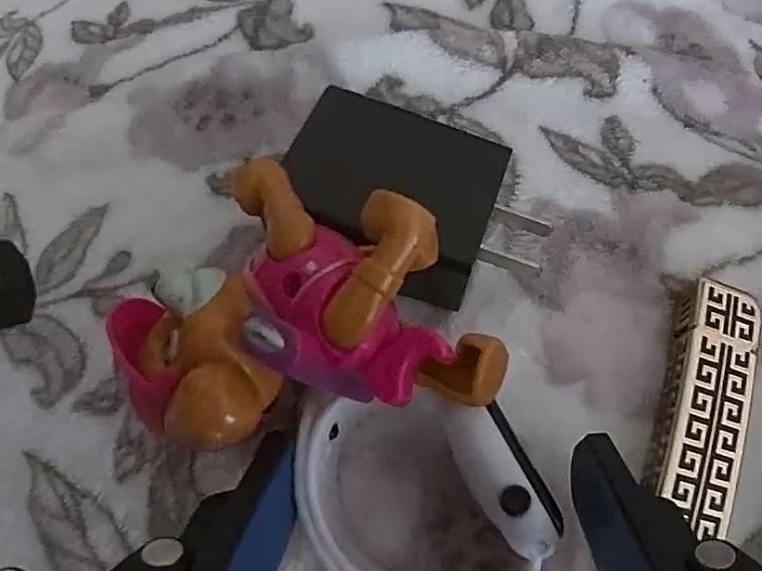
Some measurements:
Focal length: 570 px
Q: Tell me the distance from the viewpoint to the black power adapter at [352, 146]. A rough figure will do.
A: 5 inches
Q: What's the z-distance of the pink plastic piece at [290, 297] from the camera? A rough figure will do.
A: 4 inches
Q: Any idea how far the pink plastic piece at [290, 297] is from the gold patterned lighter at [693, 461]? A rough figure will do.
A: 4 inches
